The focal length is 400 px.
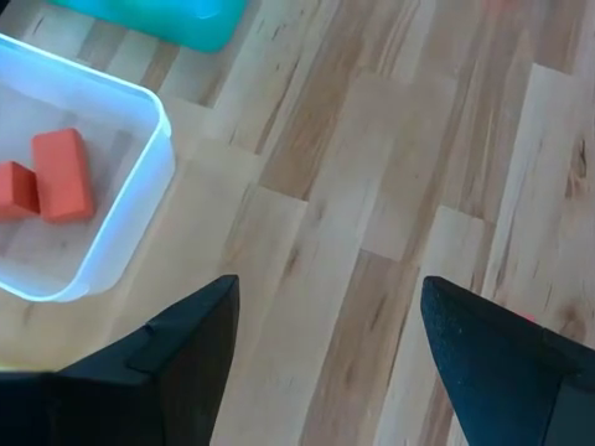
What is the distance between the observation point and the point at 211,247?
268 millimetres

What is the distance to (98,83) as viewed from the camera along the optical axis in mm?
240

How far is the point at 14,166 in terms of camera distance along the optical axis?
9.66 inches

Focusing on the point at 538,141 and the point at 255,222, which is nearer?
the point at 255,222

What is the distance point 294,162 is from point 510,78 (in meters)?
0.18

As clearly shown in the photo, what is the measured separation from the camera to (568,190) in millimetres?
289

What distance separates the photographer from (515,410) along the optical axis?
0.227 feet

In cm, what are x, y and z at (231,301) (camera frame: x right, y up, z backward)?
(-1.6, -1.8, -9.4)

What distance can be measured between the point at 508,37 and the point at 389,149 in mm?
145

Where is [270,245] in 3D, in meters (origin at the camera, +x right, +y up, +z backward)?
(-0.018, -0.015, -0.270)

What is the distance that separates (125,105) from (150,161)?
59mm

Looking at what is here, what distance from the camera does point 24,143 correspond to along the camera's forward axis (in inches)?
11.05

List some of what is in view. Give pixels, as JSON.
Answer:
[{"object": "clear bin", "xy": [138, 167]}]

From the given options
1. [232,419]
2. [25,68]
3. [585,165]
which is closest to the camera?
[232,419]

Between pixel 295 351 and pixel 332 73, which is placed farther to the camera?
pixel 332 73

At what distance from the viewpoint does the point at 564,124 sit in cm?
30.3

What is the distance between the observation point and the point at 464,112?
0.30m

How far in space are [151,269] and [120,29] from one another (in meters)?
0.19
